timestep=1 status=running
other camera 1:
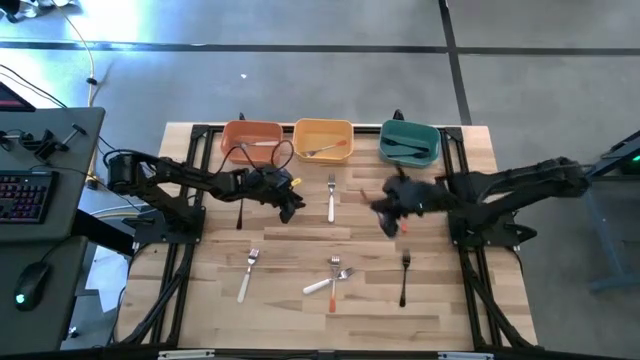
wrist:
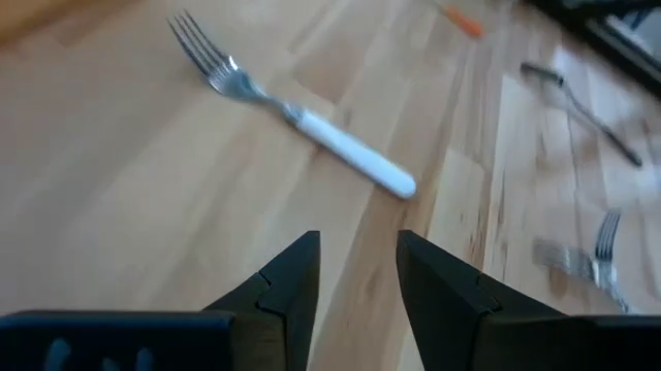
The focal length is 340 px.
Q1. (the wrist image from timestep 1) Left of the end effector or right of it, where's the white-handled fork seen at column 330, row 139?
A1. I'm going with left.

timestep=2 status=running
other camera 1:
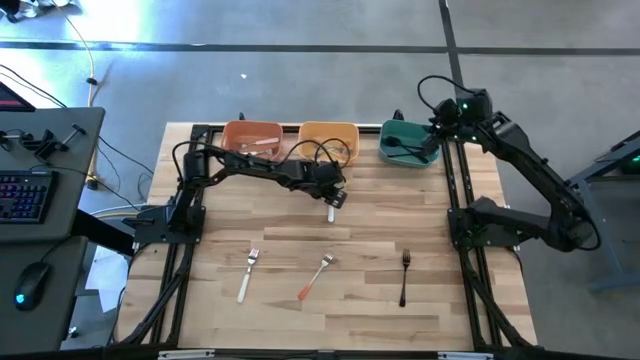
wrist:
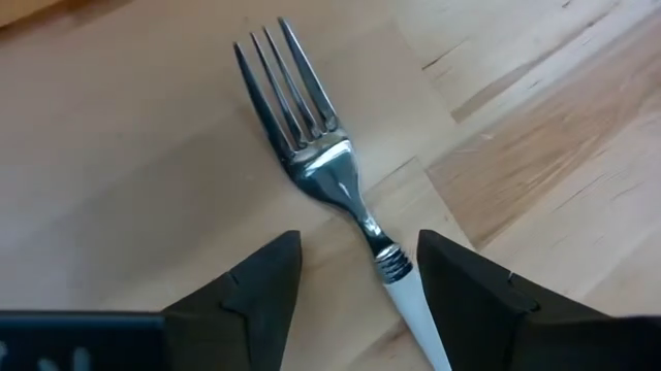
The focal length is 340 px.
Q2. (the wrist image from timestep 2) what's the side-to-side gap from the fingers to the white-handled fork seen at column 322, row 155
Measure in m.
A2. That's 0.013 meters to the left.

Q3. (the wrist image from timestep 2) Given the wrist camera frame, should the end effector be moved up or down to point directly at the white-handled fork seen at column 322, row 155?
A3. Head up to aim at the white-handled fork seen at column 322, row 155.

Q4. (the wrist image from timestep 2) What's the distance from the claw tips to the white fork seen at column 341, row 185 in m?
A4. roughly 0.025 meters

